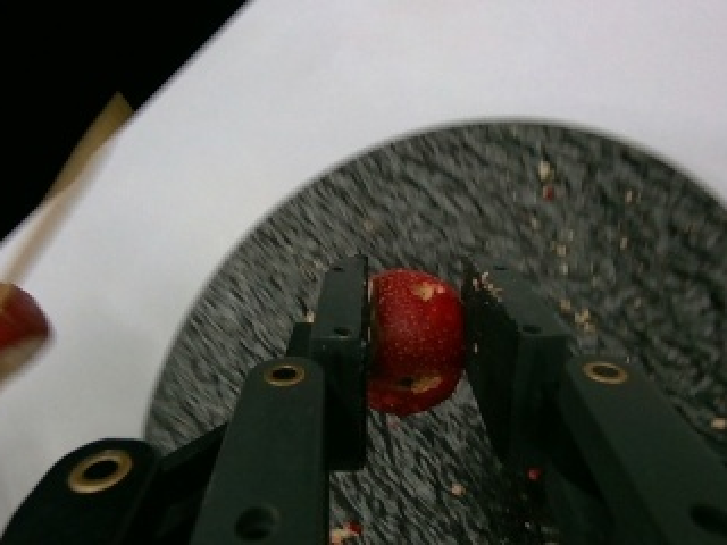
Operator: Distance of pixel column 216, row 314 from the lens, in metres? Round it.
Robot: It's roughly 0.21 metres from the lens.
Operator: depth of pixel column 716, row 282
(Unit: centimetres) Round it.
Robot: Maybe 13 centimetres.
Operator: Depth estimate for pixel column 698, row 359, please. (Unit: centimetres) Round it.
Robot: Pixel column 698, row 359 sits about 12 centimetres away.
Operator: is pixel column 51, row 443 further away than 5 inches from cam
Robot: yes
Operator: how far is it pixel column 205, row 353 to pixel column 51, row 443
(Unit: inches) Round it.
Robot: Best guess: 5 inches.
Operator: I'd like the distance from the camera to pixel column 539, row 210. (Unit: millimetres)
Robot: Around 172 millimetres.
